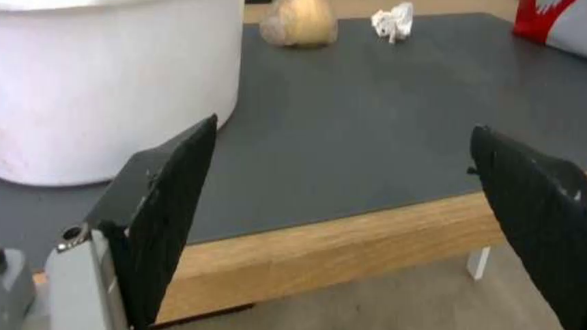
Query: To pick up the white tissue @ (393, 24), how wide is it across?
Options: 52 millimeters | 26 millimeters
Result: 52 millimeters
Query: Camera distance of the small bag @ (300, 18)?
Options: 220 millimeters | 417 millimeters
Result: 417 millimeters
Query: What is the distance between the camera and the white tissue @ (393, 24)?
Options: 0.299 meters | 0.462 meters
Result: 0.462 meters
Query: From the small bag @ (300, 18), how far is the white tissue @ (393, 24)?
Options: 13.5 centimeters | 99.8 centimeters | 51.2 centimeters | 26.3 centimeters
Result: 13.5 centimeters
